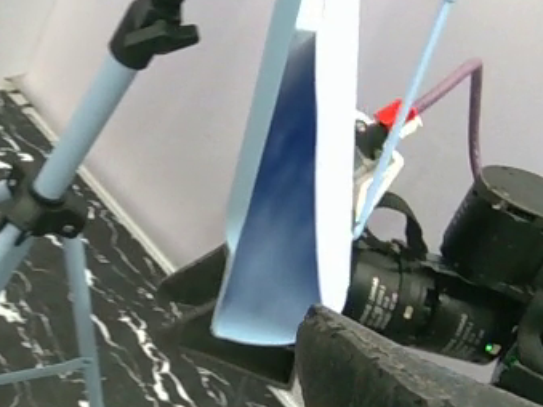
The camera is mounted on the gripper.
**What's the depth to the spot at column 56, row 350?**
About 696 mm

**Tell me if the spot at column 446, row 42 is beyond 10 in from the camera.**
Yes

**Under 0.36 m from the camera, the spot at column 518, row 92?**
No

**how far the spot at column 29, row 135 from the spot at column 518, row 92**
About 572 mm

